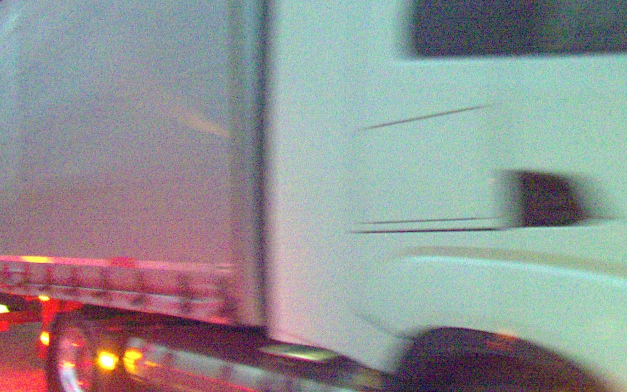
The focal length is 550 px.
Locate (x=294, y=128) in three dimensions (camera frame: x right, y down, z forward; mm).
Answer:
(-97, -339, 2861)

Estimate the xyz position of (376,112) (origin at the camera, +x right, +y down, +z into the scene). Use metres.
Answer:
(0.29, -0.37, 2.51)

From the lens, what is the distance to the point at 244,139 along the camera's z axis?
310cm

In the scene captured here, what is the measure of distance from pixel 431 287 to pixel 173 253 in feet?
5.98

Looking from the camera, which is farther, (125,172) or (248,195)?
(125,172)

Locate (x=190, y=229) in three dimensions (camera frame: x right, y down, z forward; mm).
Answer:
(-742, 198, 3342)

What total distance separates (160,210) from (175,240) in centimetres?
26

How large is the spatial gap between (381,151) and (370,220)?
0.30 m

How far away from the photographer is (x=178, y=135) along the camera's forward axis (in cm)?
352

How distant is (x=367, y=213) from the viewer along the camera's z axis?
247cm

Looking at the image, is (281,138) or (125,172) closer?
(281,138)

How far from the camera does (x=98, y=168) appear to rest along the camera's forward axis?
4.22m

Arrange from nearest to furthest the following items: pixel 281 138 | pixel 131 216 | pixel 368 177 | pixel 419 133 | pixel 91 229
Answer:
pixel 419 133, pixel 368 177, pixel 281 138, pixel 131 216, pixel 91 229

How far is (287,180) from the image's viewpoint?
2.84 meters

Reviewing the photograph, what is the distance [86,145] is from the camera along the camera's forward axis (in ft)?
14.9

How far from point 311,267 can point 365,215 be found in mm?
427

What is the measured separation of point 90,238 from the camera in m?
4.49

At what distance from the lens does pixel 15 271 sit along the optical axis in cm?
539

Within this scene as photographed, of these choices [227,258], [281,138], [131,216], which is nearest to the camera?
[281,138]

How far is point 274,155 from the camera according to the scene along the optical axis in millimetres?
2907

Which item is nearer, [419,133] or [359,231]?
[419,133]

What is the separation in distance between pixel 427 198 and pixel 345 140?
1.67ft

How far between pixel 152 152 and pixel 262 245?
4.06ft
